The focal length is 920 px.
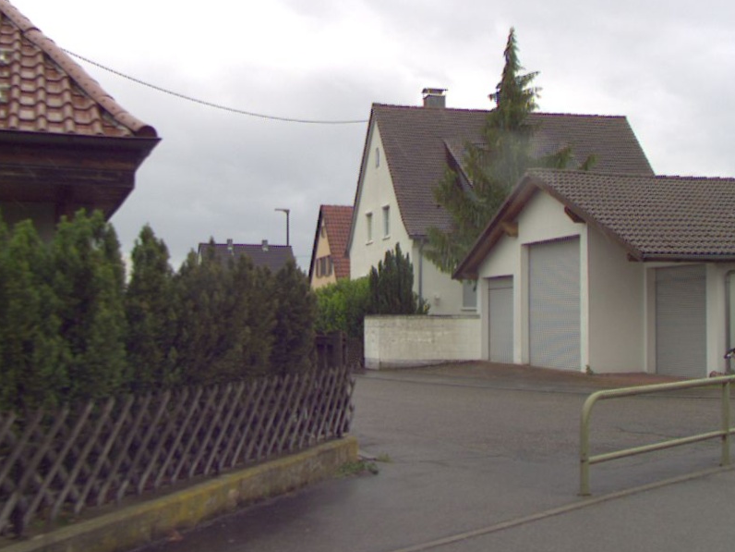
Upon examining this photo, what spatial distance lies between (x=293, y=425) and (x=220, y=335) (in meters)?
1.04

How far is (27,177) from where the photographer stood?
648 cm

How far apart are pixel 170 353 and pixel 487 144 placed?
1092 inches

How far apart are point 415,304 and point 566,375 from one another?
8374mm

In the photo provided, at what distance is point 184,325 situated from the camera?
20.0 ft

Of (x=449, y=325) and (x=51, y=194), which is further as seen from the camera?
(x=449, y=325)

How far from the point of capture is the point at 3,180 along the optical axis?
6.69 meters

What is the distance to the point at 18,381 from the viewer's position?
188 inches

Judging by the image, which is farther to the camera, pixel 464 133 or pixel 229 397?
pixel 464 133

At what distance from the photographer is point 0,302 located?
15.4 ft

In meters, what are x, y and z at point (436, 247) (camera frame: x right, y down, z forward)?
(2.30, -0.94, 31.96)

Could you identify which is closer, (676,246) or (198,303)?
(198,303)

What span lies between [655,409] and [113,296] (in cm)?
1072

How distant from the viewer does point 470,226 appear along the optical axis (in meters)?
32.4

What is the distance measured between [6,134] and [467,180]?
31.0 meters

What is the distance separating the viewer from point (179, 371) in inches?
238

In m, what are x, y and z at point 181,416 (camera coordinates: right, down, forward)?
(-1.16, 0.84, 5.60)

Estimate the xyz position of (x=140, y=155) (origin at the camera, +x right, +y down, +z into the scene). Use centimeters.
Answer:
(-182, -92, 721)

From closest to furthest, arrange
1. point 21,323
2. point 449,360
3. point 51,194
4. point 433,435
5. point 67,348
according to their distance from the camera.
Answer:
point 21,323, point 67,348, point 51,194, point 433,435, point 449,360

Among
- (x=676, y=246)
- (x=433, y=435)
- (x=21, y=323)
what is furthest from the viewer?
(x=676, y=246)

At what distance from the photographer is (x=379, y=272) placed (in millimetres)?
30316

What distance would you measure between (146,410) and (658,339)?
65.1ft

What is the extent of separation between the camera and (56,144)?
6540 mm
